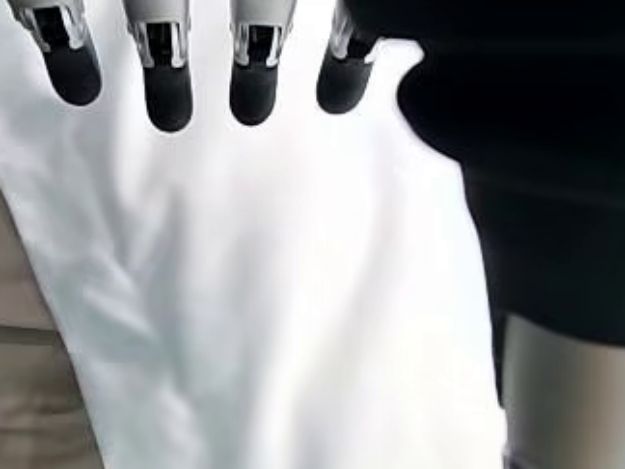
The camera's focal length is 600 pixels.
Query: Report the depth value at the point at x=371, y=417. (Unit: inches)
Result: about 9.4 inches
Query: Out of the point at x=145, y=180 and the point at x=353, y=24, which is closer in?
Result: the point at x=353, y=24
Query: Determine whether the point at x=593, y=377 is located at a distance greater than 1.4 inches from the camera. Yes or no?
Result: yes
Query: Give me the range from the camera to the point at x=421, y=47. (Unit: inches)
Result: about 2.5 inches
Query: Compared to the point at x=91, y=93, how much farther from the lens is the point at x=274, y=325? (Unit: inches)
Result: about 2.6 inches
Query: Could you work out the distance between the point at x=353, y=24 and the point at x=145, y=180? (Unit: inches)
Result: about 6.8 inches
